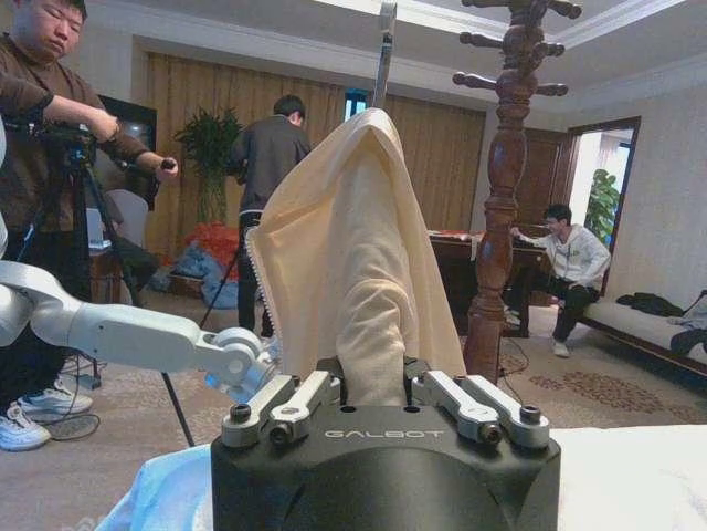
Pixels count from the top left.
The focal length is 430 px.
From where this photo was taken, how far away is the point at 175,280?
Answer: 3.94m
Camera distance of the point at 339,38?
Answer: 3.90m
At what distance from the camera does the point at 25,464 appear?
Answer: 1.55m
